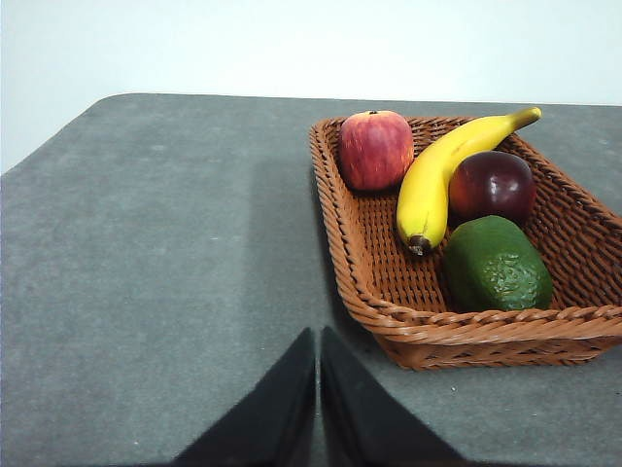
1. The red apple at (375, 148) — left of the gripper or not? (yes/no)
No.
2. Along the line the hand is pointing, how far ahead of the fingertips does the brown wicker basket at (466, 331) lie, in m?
0.072 meters.
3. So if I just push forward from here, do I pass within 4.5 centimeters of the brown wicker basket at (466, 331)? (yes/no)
No.
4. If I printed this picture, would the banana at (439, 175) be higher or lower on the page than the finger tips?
Higher.
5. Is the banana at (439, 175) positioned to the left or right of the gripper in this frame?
Right.
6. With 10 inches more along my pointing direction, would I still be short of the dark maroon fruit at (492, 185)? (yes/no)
No.
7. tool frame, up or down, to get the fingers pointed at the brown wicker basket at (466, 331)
Down.
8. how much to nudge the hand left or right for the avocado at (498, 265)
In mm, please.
Right: 101 millimeters.
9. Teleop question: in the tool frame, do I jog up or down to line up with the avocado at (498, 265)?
Down.
